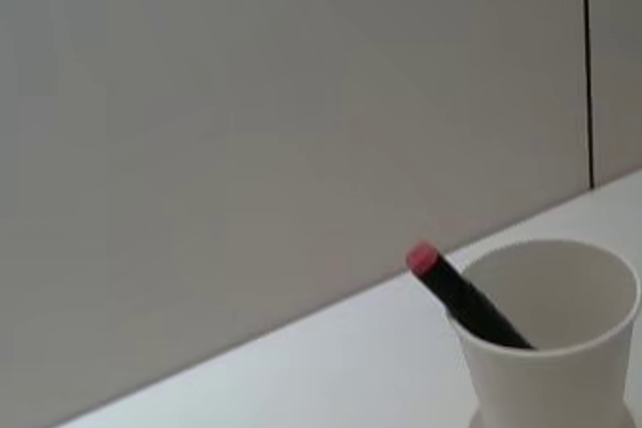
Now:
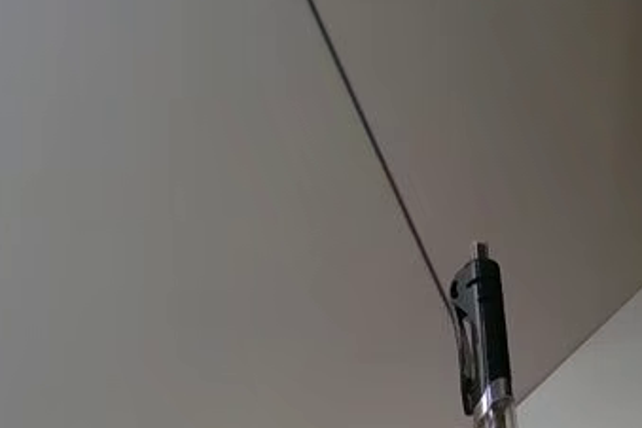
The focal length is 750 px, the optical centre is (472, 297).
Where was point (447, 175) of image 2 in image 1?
out of view
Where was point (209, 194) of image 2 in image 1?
out of view
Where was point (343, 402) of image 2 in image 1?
[414, 197]
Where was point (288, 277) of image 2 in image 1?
[394, 47]
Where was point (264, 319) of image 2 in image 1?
[357, 85]
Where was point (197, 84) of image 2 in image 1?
out of view
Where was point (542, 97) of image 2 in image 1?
out of view
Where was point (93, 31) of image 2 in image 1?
out of view
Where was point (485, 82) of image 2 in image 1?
out of view
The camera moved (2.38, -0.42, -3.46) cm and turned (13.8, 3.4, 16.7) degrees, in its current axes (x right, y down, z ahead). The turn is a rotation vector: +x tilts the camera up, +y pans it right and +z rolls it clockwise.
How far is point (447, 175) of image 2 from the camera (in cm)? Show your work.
Same point in image 1: out of view, so can't triangulate
Estimated depth: about 59.0 cm
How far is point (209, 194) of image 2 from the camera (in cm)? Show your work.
Same point in image 1: out of view, so can't triangulate
Estimated depth: about 47.4 cm
